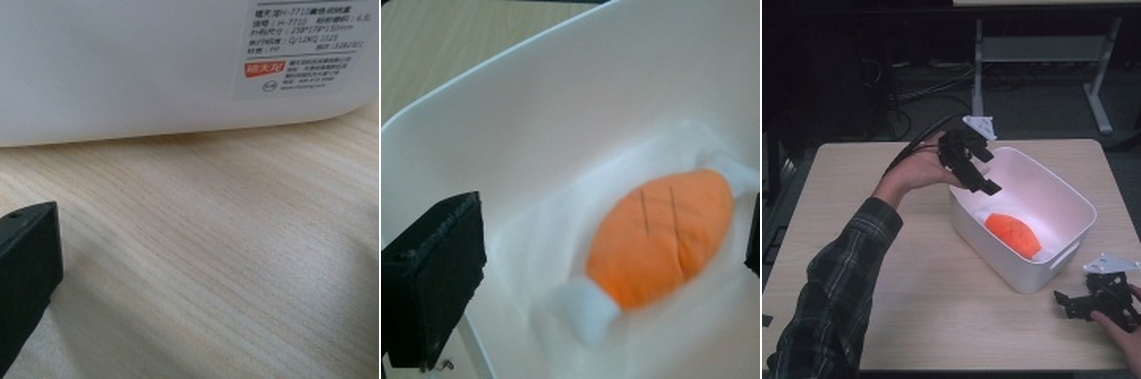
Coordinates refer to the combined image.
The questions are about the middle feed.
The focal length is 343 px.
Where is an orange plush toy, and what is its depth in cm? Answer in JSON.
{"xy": [662, 236], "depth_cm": 24.0}
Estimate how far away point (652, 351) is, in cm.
24.4
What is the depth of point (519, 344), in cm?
24.5
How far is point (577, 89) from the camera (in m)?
0.223
